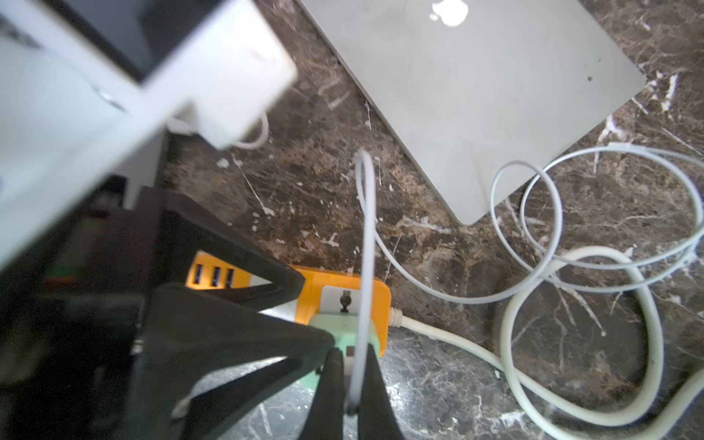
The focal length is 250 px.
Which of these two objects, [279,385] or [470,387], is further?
[470,387]

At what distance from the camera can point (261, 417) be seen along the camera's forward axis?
0.186 meters

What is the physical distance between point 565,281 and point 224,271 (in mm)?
269

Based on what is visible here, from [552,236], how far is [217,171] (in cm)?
28.3

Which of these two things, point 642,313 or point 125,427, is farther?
point 642,313

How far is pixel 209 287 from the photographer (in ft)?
0.556

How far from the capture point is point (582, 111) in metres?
0.212

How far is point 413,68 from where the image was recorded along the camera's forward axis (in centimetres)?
21.4

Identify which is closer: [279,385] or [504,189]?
[279,385]

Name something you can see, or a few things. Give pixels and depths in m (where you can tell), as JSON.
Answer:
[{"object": "white adapter brick", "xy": [236, 75], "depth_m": 0.059}, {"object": "thin white cable", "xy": [369, 229]}, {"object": "thick white cord", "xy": [533, 381]}]

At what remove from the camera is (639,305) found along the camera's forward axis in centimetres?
20.3

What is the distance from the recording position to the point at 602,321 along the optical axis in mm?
201

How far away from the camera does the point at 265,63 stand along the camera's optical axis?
0.199 ft

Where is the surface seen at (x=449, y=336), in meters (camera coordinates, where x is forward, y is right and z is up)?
(0.188, 0.075, -0.084)

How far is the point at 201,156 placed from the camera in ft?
0.700

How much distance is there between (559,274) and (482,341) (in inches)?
3.34

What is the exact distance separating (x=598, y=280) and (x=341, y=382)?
0.247 metres

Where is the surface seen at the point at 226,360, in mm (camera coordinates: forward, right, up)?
(72, -37, -39)
